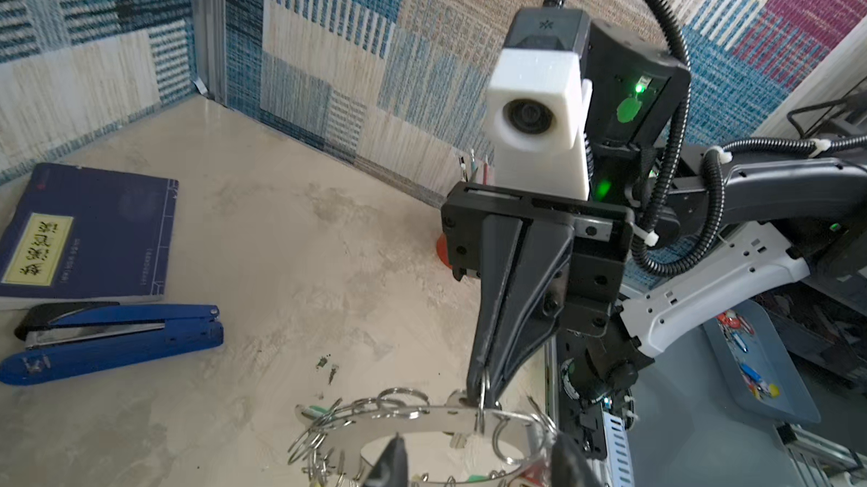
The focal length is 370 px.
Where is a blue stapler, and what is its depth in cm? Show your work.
Position in the image: (80, 337)
Opposite edges: (98, 302), (112, 367)
Size in the image = √((112 − 98)² + (367 − 302)²) = 66 px
Physical size ≈ 6.2 cm
Depth = focal length × physical size ÷ size in the image = 370 × 6.2 ÷ 66 = 34.8 cm
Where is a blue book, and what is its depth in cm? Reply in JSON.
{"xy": [84, 244], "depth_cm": 40.2}
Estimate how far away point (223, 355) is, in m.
0.401
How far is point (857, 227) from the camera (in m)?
0.333
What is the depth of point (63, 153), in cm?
49.0
